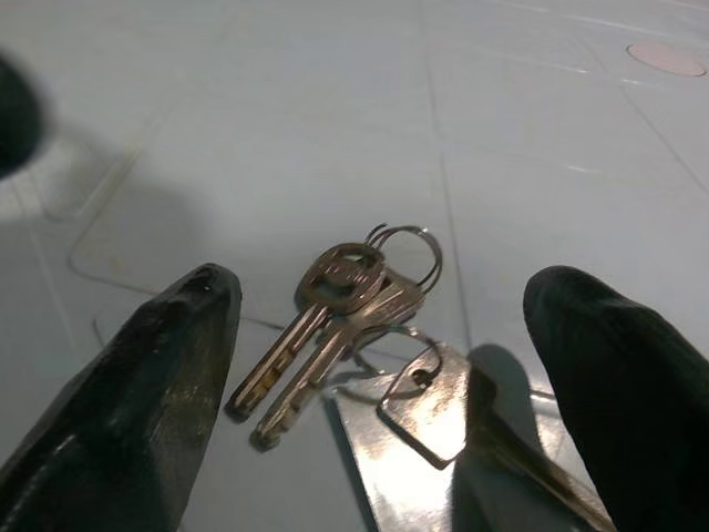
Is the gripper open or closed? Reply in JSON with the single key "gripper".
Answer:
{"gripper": "open"}
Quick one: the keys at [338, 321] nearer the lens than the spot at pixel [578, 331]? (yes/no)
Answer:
No
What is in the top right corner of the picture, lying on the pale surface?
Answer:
a pale pink round spot
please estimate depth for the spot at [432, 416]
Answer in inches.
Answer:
The camera is 3.8 inches from the spot at [432, 416].
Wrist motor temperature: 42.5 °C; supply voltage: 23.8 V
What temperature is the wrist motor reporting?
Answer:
42.5 °C
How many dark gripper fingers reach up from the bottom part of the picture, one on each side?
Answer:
two
